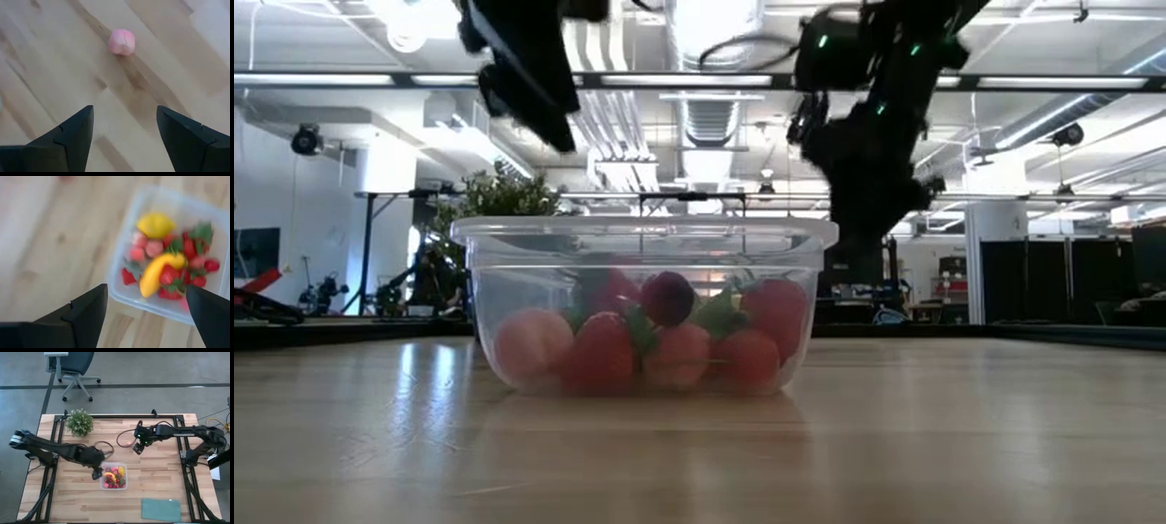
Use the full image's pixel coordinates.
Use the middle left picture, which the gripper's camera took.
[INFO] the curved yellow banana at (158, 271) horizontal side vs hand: right
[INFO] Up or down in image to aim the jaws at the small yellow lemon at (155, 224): up
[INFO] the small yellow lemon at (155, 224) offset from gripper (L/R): 25 millimeters right
